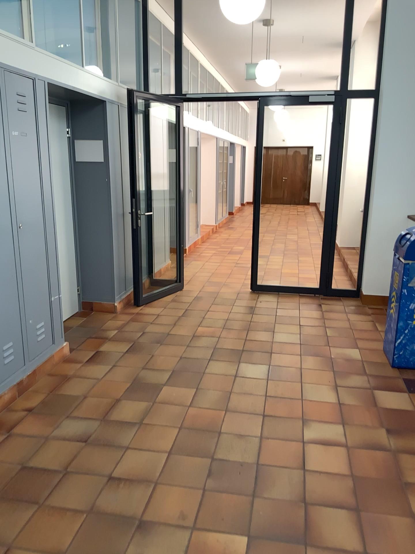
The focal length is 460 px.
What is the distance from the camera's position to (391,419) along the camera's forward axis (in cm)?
294

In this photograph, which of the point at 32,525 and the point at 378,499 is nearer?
the point at 32,525

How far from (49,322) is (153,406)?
113 centimetres

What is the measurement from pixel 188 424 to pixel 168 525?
821 millimetres

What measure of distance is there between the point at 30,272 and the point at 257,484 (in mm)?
2048

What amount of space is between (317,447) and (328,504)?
0.45 m

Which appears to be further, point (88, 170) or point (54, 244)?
point (88, 170)

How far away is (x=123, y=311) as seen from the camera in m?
4.98

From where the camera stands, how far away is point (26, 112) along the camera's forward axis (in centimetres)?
310

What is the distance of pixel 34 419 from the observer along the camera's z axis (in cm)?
289

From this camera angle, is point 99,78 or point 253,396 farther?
point 99,78

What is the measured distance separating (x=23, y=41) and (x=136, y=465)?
277 centimetres

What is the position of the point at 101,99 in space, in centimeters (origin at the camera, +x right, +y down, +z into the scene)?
(-104, -169, 455)

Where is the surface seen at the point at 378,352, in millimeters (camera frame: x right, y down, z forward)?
(1477, 704, 3963)

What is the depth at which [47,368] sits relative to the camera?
3578 millimetres

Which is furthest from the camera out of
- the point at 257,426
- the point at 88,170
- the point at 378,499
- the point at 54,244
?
the point at 88,170

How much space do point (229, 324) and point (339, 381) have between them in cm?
144

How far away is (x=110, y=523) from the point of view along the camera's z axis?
2090 mm

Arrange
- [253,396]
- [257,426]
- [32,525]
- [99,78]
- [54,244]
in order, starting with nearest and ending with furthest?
[32,525] → [257,426] → [253,396] → [54,244] → [99,78]

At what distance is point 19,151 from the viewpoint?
10.0ft

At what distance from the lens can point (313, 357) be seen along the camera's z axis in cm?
388

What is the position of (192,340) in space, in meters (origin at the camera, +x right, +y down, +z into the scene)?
(-0.13, 0.64, 4.26)

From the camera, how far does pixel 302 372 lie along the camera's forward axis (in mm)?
3600
